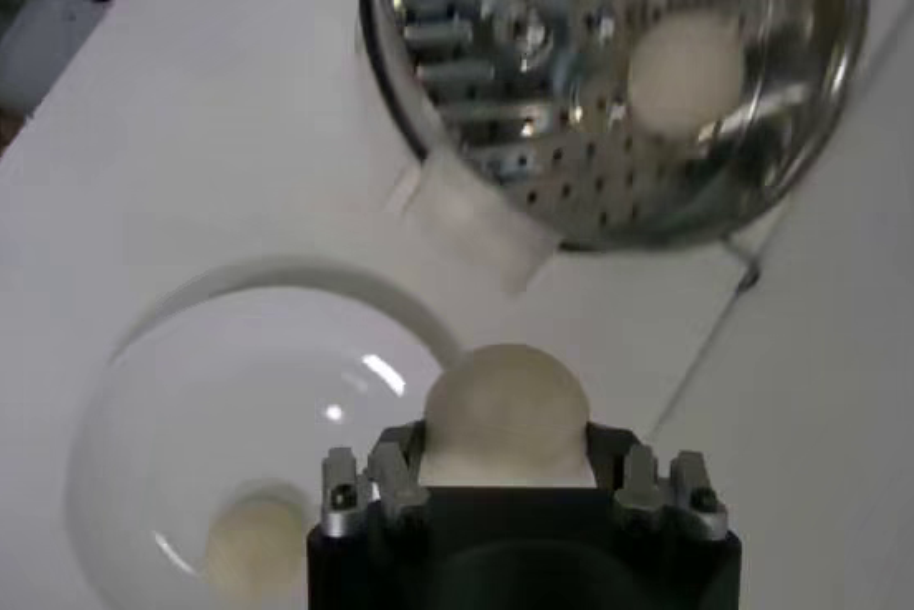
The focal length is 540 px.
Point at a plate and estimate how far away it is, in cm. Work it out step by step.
Position in the image: (277, 373)
Edge pixels: (84, 570), (353, 301)
Size in the image = √((353 - 84)² + (570 - 301)²) = 380 px
Real size ≈ 28.4 cm
Distance from the camera = focal length × real size / size in the image = 540 × 28.4 / 380 = 40.4 cm
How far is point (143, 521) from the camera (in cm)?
43.0
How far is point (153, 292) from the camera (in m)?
0.421
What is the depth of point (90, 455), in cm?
40.2
